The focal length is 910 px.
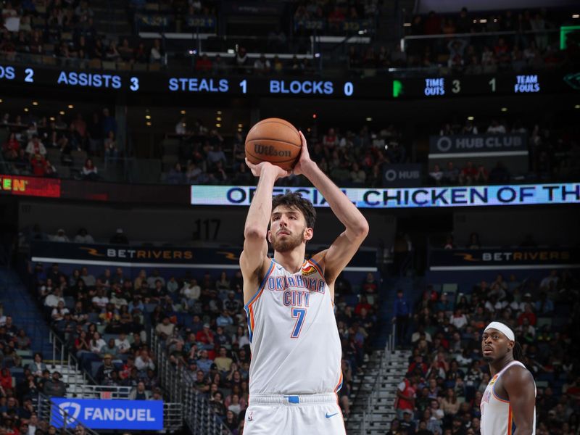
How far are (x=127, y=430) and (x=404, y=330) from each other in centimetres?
853

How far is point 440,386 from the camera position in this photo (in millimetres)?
21219

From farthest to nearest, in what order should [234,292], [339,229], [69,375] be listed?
[339,229]
[234,292]
[69,375]

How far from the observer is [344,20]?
30516 millimetres

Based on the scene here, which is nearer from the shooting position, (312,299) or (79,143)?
(312,299)

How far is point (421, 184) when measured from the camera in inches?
1112

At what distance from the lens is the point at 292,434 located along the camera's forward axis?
207 inches

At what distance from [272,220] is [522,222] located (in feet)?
87.5

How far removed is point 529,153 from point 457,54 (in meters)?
3.97

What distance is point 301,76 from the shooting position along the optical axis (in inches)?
1153

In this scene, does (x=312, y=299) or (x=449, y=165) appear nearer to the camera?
(x=312, y=299)

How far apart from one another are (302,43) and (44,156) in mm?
8966

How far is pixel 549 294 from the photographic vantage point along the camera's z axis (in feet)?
85.1

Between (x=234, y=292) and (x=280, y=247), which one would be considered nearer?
(x=280, y=247)

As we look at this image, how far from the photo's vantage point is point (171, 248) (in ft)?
94.0

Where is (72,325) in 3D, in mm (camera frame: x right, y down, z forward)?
(-5469, 2730, 22969)

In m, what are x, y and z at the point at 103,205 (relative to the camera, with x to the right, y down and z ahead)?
(-6.28, -0.40, 30.66)

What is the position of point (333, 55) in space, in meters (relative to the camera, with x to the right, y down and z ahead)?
(1.42, -5.25, 29.55)

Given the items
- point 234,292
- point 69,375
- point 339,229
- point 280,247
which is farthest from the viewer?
point 339,229

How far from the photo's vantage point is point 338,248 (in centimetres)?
562

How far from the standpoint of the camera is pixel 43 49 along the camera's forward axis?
93.4 ft

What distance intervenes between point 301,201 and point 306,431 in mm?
1361

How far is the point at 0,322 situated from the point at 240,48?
39.0 feet
